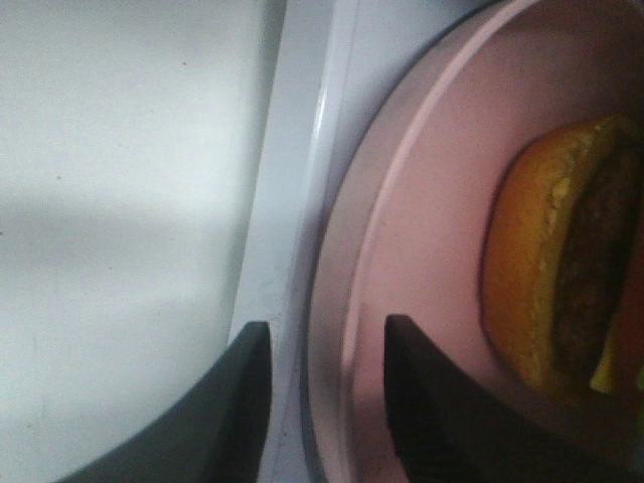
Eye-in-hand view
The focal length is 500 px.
**Question:** You're looking through the wrist camera. How would you move to aim straight at the pink plate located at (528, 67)? Say it as you would aloud.
**Answer:** Right three inches, then up two inches

**Question:** How far forward of the tool tip is the pink plate, along the tool axis? Say it as you would aloud.
**Answer:** Three inches

